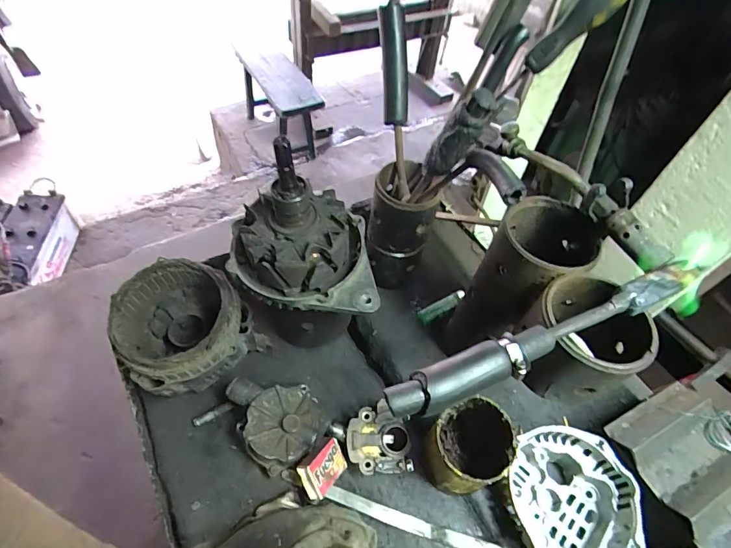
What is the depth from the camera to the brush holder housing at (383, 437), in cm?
46.1
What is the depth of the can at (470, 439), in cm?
40.5
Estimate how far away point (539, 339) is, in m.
0.276
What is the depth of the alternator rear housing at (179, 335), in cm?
47.1
